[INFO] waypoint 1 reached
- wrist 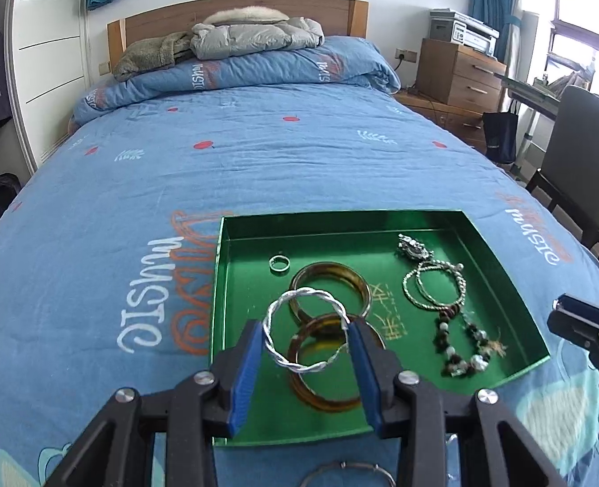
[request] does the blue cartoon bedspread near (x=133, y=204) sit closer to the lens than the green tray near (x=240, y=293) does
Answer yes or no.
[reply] No
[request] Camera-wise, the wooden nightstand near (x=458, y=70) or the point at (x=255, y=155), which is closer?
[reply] The point at (x=255, y=155)
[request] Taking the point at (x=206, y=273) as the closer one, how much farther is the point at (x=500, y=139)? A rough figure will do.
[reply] 101 centimeters
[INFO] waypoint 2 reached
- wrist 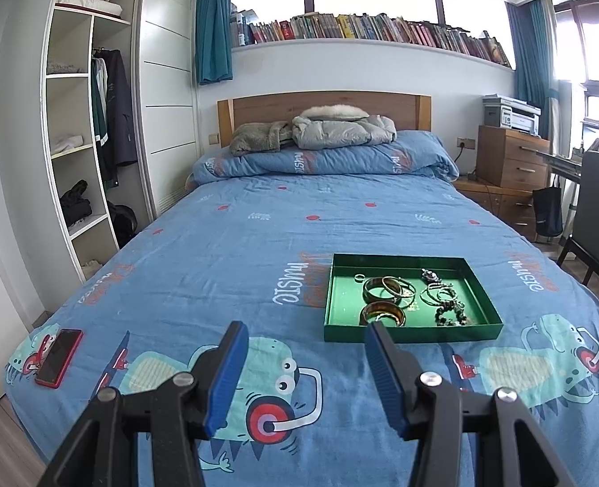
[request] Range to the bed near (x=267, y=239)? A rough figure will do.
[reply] 75 centimeters
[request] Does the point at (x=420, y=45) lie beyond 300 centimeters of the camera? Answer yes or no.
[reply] No
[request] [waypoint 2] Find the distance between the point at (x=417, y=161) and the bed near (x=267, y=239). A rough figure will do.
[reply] 112 centimeters
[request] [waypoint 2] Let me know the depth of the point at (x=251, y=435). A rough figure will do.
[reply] 27 centimeters
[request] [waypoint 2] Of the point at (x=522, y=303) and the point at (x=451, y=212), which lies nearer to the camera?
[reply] The point at (x=522, y=303)
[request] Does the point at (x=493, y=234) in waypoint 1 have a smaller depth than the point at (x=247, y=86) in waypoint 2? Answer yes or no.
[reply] Yes
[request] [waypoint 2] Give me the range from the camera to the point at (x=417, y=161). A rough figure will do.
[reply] 142 centimeters
